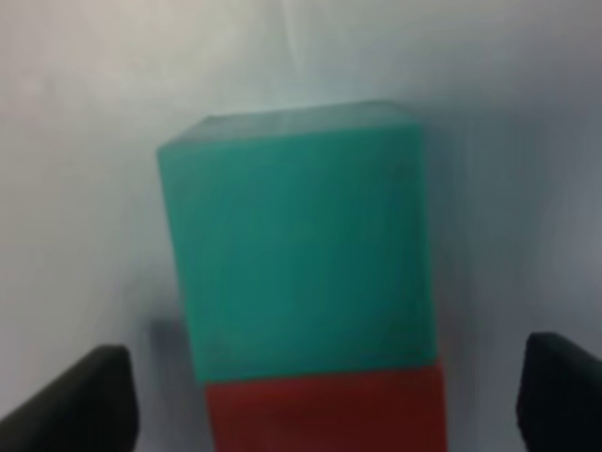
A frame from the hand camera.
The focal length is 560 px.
How distant is the point at (55, 204) from the point at (512, 77)?
[A] 23.0cm
[B] 15.5cm
[C] 34.1cm
[D] 10.4cm
D
How distant is the point at (586, 356) from the point at (467, 343)?
[A] 6.8cm
[B] 3.1cm
B
How distant is the point at (585, 89) from the point at (62, 20)?
[A] 11.2cm
[B] 22.3cm
A
How far from the camera would you say the point at (512, 77) is?
[A] 30.6cm
[B] 12.4cm
[C] 19.5cm
B
How much distance separates the camera from the point at (62, 20)?
[A] 11.8cm
[B] 33.3cm
[C] 55.8cm
[D] 19.8cm
A
Which of the point at (586, 356) and the point at (467, 343) is at the front, depth-wise?
[A] the point at (467, 343)
[B] the point at (586, 356)
B
What depth does the camera see the point at (585, 89) at?
[A] 23.8cm
[B] 12.4cm
B
What depth does the camera see the point at (55, 204) at?
[A] 6.1cm
[B] 12.8cm
[C] 2.9cm
B
